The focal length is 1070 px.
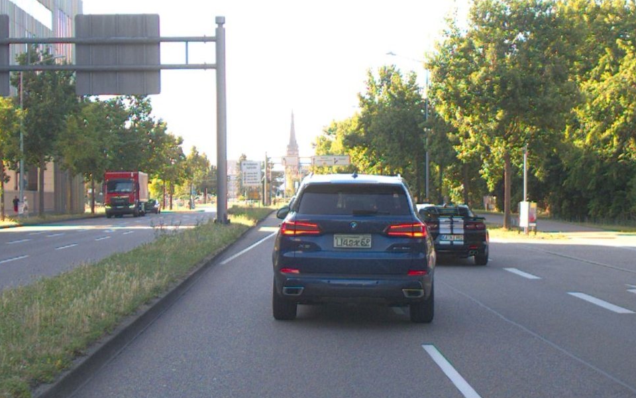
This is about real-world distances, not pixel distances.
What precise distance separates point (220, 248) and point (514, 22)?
2159 centimetres

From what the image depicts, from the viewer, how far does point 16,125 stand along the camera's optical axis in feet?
216

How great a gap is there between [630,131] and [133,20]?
27535mm

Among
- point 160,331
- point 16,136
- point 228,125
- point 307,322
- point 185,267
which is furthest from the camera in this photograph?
point 16,136

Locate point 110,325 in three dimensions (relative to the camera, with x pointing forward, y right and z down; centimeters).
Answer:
(1027, -199, 115)

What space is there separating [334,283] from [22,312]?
3.31m

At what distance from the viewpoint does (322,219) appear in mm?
11861

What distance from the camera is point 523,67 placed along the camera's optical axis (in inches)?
1644

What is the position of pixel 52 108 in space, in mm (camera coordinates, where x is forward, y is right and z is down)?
(71168, -17654, -5736)

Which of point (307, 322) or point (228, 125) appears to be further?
point (228, 125)

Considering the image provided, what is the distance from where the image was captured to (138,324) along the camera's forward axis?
11447 millimetres

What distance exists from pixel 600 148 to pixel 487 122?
16.1 metres

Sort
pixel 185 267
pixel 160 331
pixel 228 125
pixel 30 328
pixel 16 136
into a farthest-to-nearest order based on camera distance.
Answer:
1. pixel 16 136
2. pixel 228 125
3. pixel 185 267
4. pixel 160 331
5. pixel 30 328

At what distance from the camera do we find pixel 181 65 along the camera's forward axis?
41230mm

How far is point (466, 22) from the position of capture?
43738 mm

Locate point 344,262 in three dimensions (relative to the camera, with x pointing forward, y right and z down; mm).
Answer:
(11804, 287, 666)

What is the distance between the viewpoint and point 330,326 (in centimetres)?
1250

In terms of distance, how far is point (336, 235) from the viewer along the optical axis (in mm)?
11853

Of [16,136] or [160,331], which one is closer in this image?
[160,331]

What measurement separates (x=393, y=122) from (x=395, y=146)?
5.00m

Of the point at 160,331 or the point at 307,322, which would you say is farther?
the point at 307,322

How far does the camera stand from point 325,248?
11.9 metres

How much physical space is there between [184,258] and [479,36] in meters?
25.3
